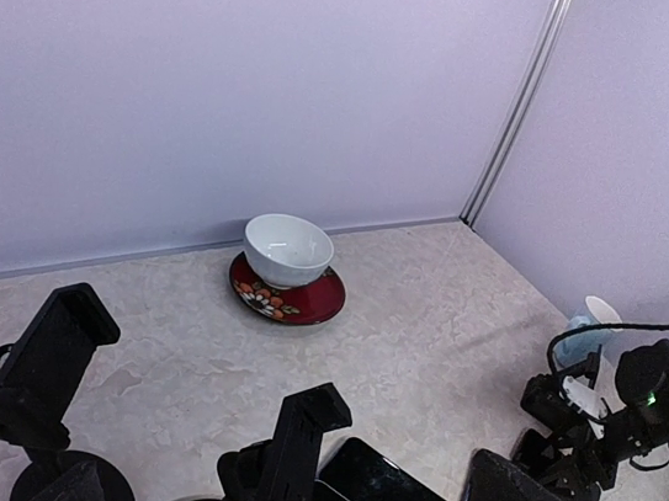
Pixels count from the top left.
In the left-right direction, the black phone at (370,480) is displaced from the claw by 0.086 meters to the right.
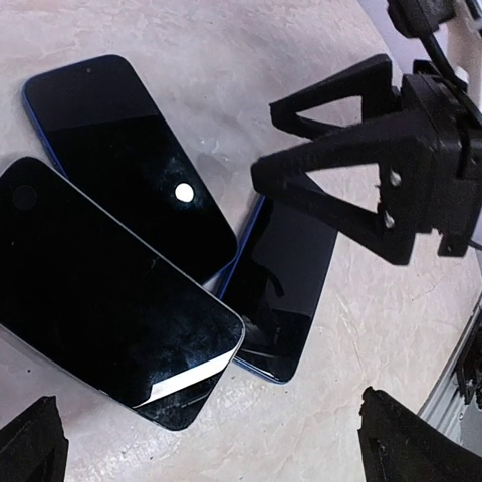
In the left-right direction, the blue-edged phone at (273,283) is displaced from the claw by 0.040 meters to the right.
